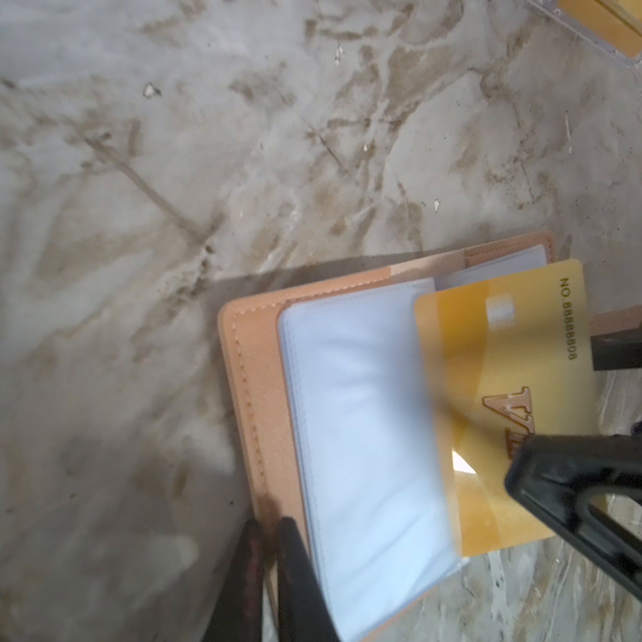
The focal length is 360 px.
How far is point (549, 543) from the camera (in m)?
0.165
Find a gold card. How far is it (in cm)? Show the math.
Position in the image: (505, 328)
Opposite edges: (435, 422), (595, 395)
Size in the image = √((595 - 435)² + (422 - 395)²) = 162 px
Physical size ≈ 5.0 cm
Depth = focal length · physical size / size in the image = 360 · 5.0 / 162 = 11.1 cm
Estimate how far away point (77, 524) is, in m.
0.078
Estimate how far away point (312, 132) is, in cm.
10.8
